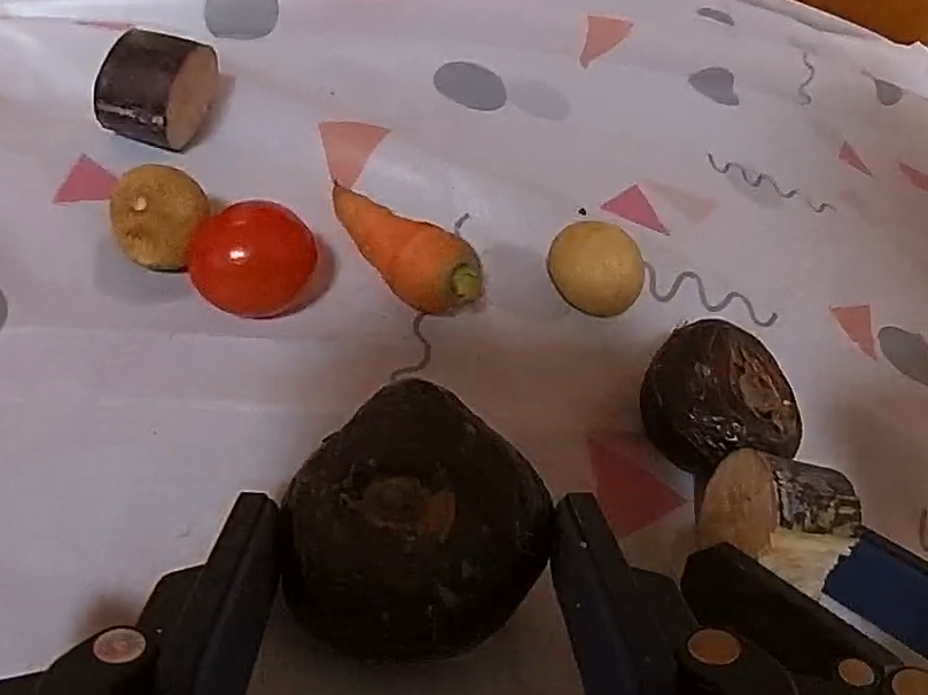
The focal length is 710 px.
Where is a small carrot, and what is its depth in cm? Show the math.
Location: (408, 254)
Edges: (388, 287), (417, 220)
Span in pixels = √((417 - 388)² + (287 - 220)²) = 73 px
True span ≈ 1.9 cm
Distance from the camera = focal length · true span / span in pixels = 710 · 1.9 / 73 = 18.5 cm
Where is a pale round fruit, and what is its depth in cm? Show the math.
Location: (598, 271)
Edges: (560, 231), (633, 304)
Span in pixels = √((633 - 560)² + (304 - 231)²) = 103 px
True span ≈ 2.9 cm
Distance from the camera = focal length · true span / span in pixels = 710 · 2.9 / 103 = 20.0 cm
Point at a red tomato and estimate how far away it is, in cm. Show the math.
Location: (254, 259)
Edges: (209, 215), (299, 306)
Span in pixels = √((299 - 209)² + (306 - 215)²) = 128 px
True span ≈ 3.1 cm
Distance from the camera = focal length · true span / span in pixels = 710 · 3.1 / 128 = 17.2 cm
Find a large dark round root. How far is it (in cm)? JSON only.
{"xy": [420, 535], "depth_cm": 10.4}
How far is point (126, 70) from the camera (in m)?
0.187
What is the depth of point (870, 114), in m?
0.340
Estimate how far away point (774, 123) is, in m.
0.318
